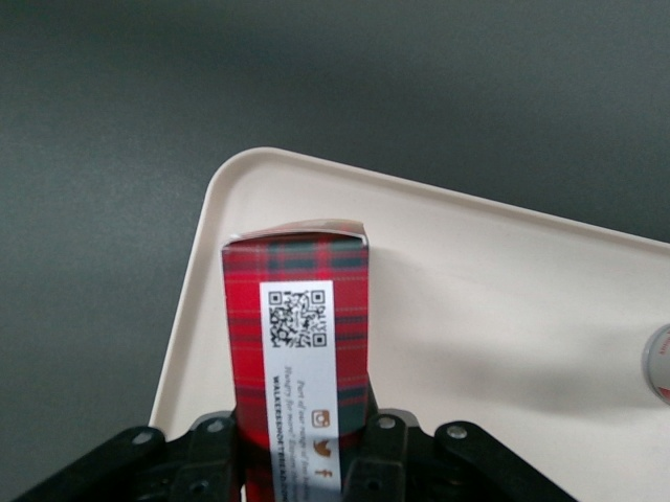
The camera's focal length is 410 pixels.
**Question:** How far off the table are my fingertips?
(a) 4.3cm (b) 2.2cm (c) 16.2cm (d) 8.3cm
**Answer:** d

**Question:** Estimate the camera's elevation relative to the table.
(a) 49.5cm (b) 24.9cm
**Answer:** b

